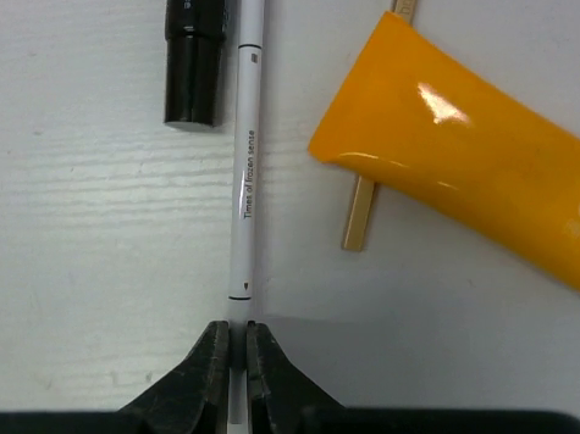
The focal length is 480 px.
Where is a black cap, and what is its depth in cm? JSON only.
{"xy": [194, 55], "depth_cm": 13.6}
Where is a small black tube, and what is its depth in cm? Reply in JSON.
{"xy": [197, 11], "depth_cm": 13.3}
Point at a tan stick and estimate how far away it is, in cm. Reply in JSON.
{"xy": [403, 11], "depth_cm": 13.8}
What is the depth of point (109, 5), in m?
0.15
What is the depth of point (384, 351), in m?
0.15
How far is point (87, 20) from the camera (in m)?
0.15
